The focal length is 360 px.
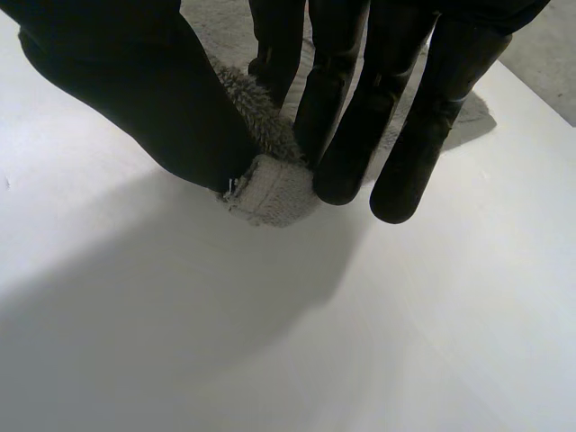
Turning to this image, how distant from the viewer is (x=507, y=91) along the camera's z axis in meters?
0.466

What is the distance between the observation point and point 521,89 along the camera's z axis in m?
0.506

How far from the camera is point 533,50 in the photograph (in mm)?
523

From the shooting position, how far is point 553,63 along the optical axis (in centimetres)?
51.4

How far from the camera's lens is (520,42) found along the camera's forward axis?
1.729ft

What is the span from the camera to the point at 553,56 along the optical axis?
0.511 m

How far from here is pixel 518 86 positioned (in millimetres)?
504
